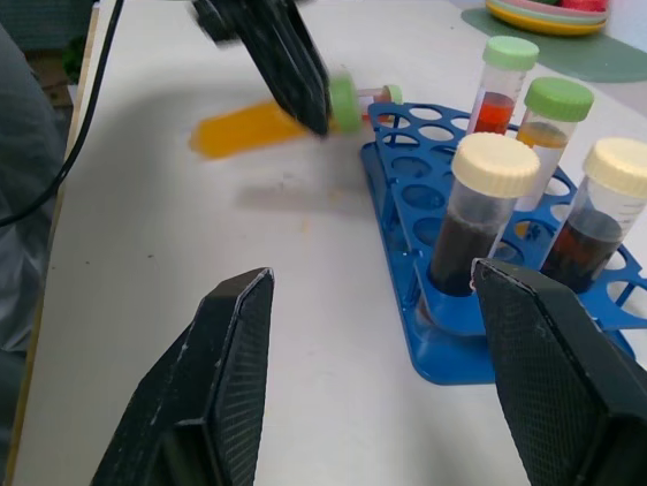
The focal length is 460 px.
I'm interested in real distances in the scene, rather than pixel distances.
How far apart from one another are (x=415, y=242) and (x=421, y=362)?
2.53 inches

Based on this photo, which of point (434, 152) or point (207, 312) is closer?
point (207, 312)

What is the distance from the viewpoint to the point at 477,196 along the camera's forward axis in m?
0.164

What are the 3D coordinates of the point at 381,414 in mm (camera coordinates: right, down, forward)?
(29, 85, 221)

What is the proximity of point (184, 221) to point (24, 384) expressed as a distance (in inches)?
5.51

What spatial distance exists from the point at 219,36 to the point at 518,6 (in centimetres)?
67.7

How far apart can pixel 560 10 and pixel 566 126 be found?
0.644m

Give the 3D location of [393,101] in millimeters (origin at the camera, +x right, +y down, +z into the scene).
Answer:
(56, -113, 363)

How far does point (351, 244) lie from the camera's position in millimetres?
317

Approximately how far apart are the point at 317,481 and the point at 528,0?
812 mm

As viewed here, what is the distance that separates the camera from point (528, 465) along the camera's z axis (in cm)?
7.5

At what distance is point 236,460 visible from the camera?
2.64 inches

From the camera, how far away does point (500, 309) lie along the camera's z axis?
87 mm

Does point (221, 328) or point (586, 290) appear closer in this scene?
point (221, 328)

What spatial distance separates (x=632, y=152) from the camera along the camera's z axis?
0.165 m

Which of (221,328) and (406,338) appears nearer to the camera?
(221,328)

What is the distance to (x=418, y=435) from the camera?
0.213 metres

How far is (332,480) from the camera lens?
0.197m

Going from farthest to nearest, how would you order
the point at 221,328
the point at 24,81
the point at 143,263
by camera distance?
the point at 24,81
the point at 143,263
the point at 221,328

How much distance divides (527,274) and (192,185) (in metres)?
0.308

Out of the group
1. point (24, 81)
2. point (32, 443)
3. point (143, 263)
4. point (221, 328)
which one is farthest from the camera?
point (24, 81)

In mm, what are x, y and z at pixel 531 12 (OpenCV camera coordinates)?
(337, -374, 726)

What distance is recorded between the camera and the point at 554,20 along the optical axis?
721 millimetres
